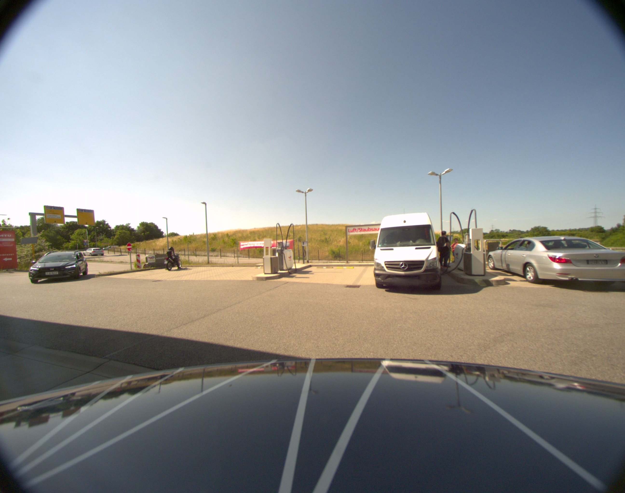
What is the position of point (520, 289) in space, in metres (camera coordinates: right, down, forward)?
(6.22, 1.23, 6.60)

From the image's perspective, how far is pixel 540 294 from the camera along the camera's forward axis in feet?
19.9

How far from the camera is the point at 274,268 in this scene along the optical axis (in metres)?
10.3

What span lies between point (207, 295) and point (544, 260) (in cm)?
1064

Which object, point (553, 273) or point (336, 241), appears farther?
point (336, 241)

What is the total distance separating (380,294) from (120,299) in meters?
8.90

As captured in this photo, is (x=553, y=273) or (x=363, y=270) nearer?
(x=553, y=273)

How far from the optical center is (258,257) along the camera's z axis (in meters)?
34.7

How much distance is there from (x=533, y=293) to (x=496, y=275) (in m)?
2.99

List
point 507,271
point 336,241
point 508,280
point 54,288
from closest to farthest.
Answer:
point 508,280 < point 507,271 < point 54,288 < point 336,241

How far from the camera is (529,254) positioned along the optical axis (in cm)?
725

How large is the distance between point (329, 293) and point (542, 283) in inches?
258

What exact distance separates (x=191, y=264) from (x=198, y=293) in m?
13.8

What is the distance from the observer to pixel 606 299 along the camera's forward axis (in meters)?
5.34

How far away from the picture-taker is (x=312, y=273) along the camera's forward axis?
11782 mm

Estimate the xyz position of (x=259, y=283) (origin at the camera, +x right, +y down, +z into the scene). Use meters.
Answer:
(-2.36, 1.50, 9.56)

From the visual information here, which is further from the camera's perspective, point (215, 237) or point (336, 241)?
point (215, 237)

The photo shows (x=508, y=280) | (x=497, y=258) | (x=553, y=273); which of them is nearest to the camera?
(x=553, y=273)

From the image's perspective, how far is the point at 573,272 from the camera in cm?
584

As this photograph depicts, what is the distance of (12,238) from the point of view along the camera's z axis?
19.7 metres

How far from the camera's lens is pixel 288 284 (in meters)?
9.26

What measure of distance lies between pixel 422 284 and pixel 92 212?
193 feet

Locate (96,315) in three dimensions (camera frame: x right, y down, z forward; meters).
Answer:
(-5.76, 1.77, 5.81)
